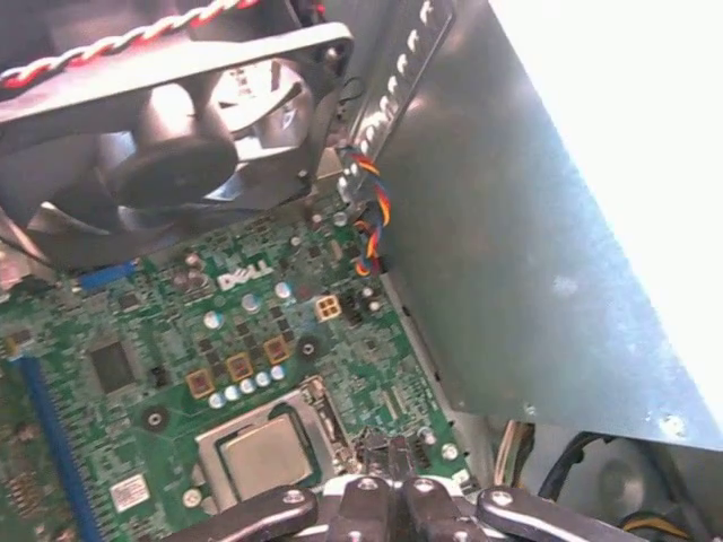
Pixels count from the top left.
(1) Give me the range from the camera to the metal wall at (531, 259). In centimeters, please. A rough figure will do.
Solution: About 14 centimeters from the camera.
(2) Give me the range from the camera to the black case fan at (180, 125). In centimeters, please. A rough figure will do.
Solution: About 11 centimeters from the camera.
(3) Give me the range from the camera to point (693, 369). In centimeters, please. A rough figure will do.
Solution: About 10 centimeters from the camera.
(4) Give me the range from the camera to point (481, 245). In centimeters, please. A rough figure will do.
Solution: About 16 centimeters from the camera.
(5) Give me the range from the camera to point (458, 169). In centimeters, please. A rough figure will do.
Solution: About 15 centimeters from the camera.
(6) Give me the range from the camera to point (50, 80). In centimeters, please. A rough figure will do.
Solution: About 8 centimeters from the camera.
